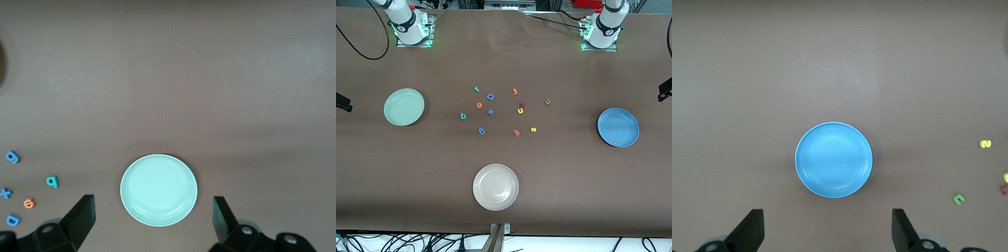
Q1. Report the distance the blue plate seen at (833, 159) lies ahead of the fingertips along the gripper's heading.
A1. ~40.6 centimeters.

